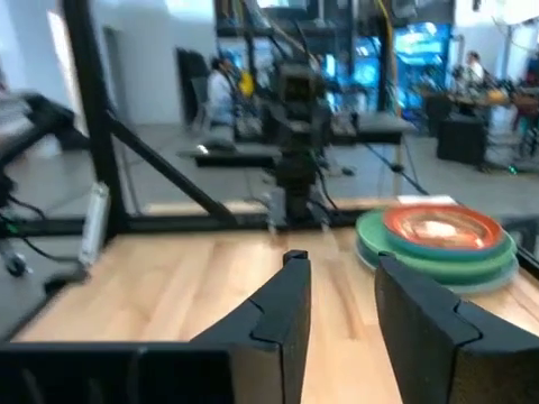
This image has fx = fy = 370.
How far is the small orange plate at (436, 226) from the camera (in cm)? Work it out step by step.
True span ≈ 18.9 cm
Opposite edges: (384, 224), (500, 229)
Span in the image = √((500 − 384)² + (229 − 224)²) = 116 px
Distance from the camera = focal length × true span / span in the image = 370 × 18.9 / 116 = 60.3 cm
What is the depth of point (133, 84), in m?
5.19
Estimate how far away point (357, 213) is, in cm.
79.0
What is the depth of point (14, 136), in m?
0.70
